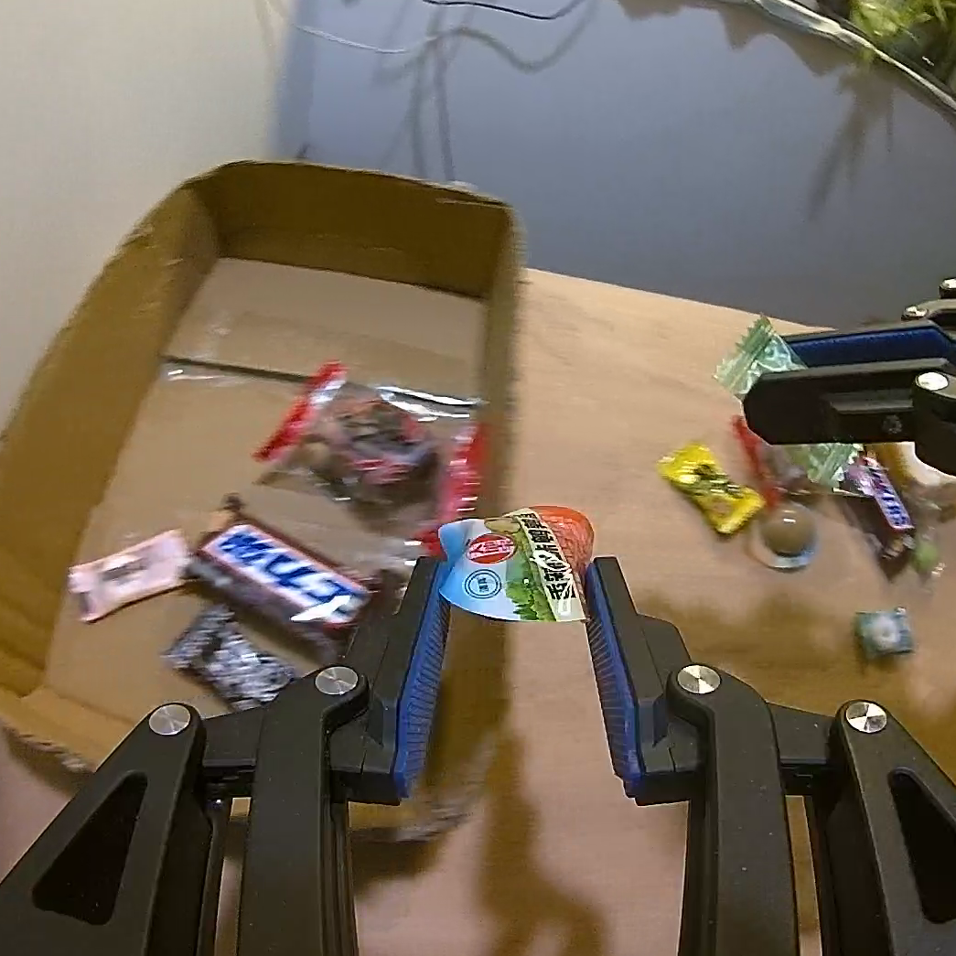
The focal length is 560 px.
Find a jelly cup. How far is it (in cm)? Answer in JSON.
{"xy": [518, 567], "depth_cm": 11.3}
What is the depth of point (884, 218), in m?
0.674
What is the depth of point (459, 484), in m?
0.206
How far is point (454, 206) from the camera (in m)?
0.252
